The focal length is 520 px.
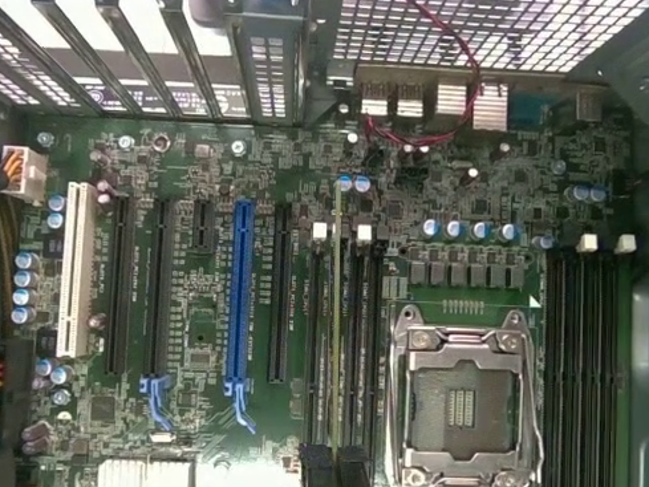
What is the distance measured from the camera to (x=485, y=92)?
258mm

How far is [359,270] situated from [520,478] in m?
0.136

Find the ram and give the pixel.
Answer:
[336, 321]

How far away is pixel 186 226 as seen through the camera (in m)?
0.272

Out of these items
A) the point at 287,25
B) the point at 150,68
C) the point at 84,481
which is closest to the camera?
the point at 287,25

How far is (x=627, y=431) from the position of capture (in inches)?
10.80

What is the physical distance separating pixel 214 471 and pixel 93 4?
21.5 centimetres

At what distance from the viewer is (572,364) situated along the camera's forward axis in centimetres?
27.4

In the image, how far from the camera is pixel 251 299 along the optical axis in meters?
0.269

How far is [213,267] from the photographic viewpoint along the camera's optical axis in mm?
271

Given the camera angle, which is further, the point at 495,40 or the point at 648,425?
the point at 648,425

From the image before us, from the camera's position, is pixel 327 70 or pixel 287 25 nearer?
pixel 287 25

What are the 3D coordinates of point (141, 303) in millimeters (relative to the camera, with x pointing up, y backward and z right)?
(-31, -266, -95)

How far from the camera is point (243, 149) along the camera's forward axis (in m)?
0.278

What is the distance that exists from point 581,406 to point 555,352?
32 mm

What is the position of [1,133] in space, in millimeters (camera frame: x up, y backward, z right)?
(56, -260, -163)

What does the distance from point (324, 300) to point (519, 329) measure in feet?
0.343

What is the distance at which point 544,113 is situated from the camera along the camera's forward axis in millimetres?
285
